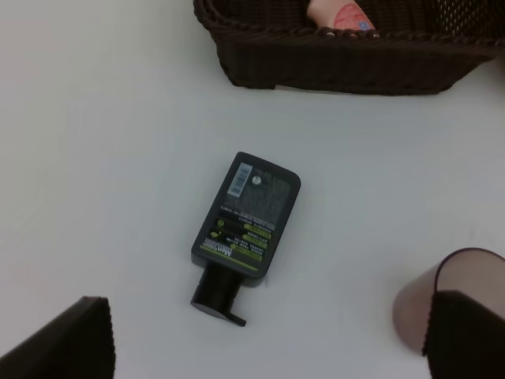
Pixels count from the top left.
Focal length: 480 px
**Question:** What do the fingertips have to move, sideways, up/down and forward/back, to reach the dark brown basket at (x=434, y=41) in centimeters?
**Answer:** Right 15 centimeters / up 3 centimeters / forward 32 centimeters.

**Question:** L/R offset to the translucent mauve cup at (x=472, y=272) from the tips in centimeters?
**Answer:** Right 16 centimeters.

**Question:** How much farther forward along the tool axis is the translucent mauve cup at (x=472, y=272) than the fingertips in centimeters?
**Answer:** 20 centimeters.

